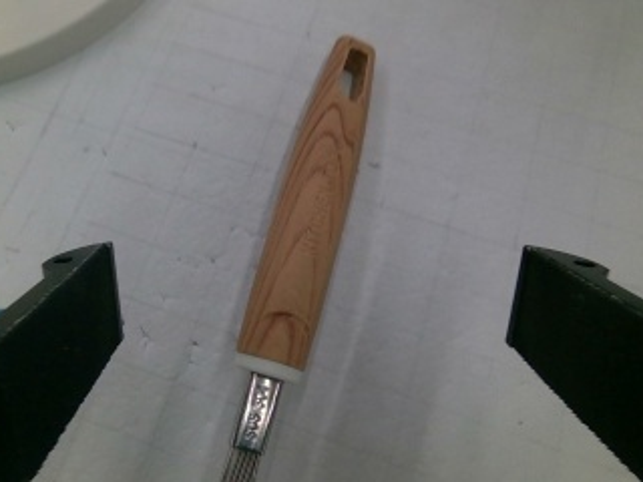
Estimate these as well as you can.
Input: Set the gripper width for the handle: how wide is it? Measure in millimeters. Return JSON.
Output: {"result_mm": 21}
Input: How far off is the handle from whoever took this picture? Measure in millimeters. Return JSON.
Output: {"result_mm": 132}
